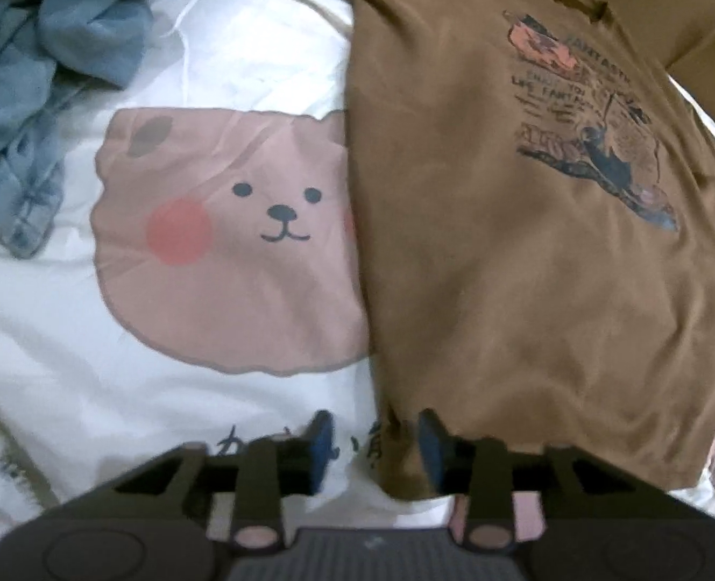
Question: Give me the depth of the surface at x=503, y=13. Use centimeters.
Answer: 31.1

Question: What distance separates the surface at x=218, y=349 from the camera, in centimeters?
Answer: 18.5

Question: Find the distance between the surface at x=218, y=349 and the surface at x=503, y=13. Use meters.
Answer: 0.394

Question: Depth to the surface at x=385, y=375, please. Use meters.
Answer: 0.202

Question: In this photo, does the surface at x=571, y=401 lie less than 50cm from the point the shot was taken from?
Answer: yep

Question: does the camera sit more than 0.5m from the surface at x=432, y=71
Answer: nope

